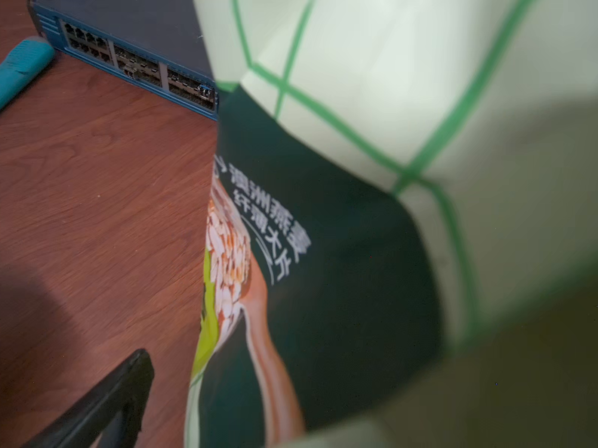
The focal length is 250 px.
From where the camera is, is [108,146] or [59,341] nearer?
[59,341]

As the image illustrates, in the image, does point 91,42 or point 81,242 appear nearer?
point 81,242

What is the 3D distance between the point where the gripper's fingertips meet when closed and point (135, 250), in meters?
0.148

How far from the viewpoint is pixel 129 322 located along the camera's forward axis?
0.155 meters

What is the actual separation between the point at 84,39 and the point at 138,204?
0.231 meters

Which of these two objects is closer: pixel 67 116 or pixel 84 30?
pixel 67 116

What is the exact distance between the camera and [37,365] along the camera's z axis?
0.130 metres

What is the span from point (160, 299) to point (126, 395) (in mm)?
102

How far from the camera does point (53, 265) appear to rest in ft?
0.523

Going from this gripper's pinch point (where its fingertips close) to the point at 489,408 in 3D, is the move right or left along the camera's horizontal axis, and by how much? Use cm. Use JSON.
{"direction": "right", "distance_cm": 4.3}

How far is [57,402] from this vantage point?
0.411ft

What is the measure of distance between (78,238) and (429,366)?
8.94 inches

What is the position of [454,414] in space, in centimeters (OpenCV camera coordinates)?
(2.9, 3.4, 5.1)

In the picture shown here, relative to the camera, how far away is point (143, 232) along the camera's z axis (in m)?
0.191

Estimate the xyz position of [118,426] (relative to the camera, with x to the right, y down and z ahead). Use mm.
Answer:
(-58, 61, 76)

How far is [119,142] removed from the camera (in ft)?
0.768

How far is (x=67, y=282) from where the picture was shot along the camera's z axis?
156mm

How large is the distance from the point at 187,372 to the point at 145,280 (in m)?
0.066

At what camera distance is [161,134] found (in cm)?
25.4

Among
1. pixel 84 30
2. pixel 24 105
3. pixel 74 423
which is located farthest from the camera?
pixel 84 30

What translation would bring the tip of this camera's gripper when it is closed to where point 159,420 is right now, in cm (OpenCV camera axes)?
(-6.9, 5.3, 3.9)

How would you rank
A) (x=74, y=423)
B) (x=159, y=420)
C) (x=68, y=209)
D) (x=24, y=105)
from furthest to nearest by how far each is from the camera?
(x=24, y=105) > (x=68, y=209) > (x=159, y=420) > (x=74, y=423)

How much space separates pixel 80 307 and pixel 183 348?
0.235 feet

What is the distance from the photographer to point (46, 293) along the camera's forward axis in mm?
149

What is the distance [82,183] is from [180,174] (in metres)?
0.080

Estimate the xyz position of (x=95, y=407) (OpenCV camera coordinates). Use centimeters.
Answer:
(-5.5, 4.6, 6.4)

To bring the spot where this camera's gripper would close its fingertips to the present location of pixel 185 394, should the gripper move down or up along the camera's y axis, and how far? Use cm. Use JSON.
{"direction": "down", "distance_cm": 4.5}
